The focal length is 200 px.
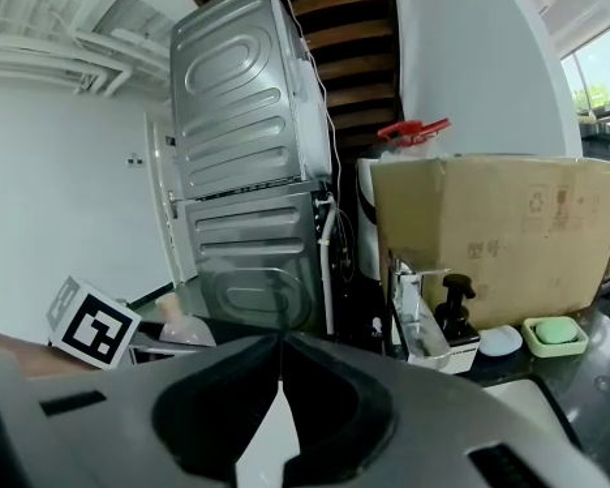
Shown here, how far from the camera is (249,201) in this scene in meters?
0.59

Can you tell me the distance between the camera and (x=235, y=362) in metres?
0.07

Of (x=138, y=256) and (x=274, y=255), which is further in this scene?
(x=138, y=256)

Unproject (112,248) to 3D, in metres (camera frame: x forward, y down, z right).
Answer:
(1.341, 0.057, -1.776)

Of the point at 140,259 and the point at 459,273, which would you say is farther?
the point at 140,259

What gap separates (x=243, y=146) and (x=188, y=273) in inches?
87.00

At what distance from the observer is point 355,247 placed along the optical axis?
1357 millimetres

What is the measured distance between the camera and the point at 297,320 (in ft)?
2.21

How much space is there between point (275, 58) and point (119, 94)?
7.317 feet

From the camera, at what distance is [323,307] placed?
2.095ft

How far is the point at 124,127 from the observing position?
4.443 ft

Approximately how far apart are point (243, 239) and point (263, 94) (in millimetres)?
465

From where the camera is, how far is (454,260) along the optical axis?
0.839 feet

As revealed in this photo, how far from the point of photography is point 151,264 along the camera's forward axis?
1.76 m

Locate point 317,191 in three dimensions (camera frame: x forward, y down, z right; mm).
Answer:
(549, -149, 37)

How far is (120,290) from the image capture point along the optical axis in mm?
1392

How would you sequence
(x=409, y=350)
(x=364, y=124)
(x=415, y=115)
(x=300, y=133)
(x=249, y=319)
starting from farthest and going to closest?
(x=364, y=124), (x=415, y=115), (x=249, y=319), (x=300, y=133), (x=409, y=350)

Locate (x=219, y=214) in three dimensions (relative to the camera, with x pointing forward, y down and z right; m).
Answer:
(0.634, -0.101, -0.293)

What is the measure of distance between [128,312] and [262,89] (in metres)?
0.64

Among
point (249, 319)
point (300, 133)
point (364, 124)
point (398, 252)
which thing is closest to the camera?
point (398, 252)

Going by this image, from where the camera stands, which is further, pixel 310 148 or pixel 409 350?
pixel 310 148

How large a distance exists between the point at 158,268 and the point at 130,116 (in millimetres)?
1727

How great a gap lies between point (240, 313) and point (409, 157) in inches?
30.05
